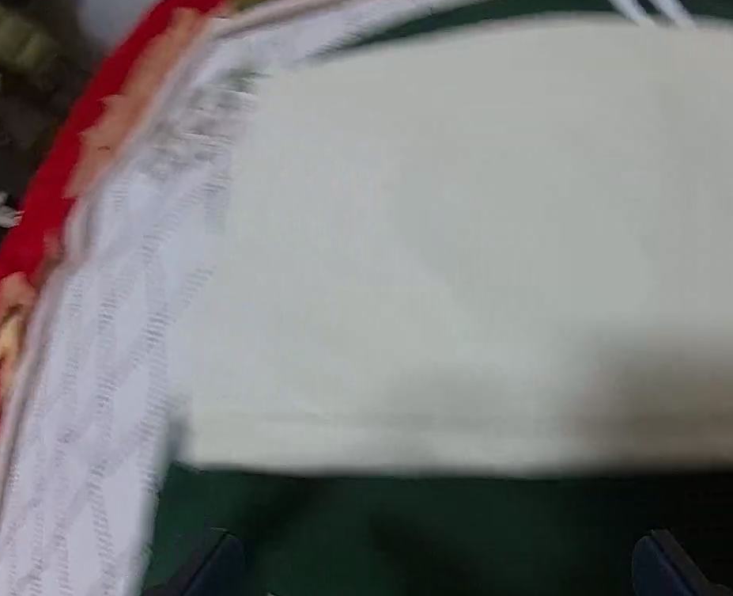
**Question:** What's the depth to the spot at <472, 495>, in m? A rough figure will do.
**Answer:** 0.14 m

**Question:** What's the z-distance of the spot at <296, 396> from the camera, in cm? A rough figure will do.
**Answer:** 19 cm

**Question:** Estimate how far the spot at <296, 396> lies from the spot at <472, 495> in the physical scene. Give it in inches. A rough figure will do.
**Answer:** 3 in

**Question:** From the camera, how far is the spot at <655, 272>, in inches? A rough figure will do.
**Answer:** 5 in

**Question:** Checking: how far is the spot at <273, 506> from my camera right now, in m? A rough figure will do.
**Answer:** 0.17 m

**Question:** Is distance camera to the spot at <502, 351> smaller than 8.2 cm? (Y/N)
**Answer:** N

